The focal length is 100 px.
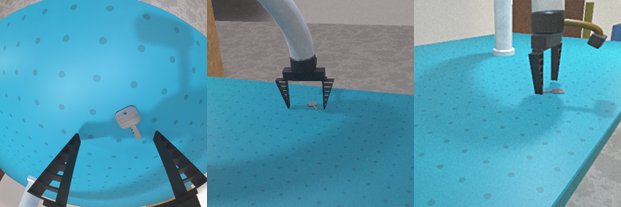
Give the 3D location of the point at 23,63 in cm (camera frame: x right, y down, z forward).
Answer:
(-11.1, -5.4, 9.9)

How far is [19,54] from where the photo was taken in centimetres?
9.4

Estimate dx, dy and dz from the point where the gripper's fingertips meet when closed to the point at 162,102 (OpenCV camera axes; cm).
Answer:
(5.5, -4.9, -1.9)

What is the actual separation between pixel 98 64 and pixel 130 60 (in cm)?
3.4

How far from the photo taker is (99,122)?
12.6 cm

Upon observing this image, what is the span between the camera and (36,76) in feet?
0.35

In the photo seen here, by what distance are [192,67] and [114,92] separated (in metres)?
0.11

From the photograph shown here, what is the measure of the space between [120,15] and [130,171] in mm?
260

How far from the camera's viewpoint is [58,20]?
78mm

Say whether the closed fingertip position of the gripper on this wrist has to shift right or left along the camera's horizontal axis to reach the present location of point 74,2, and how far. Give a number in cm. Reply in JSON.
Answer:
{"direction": "left", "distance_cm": 5.5}

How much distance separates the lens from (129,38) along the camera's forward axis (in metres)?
0.09

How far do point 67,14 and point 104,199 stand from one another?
0.55m

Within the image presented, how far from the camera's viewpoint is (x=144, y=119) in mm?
121

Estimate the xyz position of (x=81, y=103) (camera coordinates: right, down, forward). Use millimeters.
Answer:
(-27, 0, 117)

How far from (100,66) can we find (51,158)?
7.91 inches

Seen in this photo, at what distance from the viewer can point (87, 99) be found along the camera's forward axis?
0.11 metres

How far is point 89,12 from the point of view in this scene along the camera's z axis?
0.07 metres

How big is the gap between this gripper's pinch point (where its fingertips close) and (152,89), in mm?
78

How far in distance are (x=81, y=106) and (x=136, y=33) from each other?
0.10m

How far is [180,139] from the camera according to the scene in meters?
0.14

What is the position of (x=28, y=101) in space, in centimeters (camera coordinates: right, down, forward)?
(-11.3, -0.3, 12.0)
